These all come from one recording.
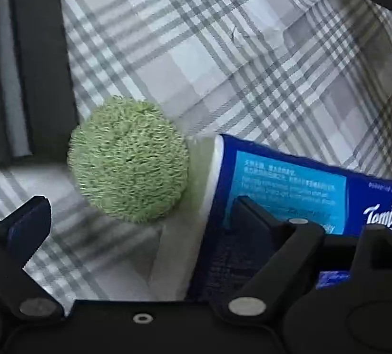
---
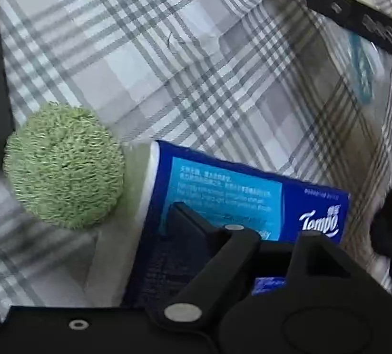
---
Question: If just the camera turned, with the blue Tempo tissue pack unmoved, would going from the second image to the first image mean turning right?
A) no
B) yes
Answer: A) no

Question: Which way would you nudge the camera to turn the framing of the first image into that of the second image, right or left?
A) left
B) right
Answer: B) right

